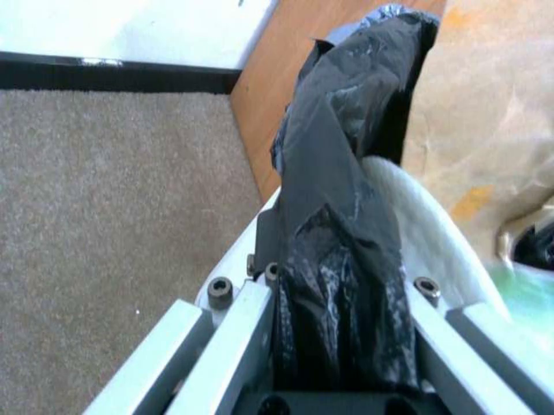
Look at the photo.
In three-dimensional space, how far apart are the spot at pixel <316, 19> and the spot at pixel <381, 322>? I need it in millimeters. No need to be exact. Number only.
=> 457
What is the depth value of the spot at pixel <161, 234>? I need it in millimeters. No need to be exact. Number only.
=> 464
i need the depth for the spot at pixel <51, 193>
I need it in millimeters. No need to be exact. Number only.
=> 390
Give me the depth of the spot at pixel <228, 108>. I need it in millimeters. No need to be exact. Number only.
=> 633
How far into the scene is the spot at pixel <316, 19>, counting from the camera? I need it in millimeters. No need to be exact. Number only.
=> 453
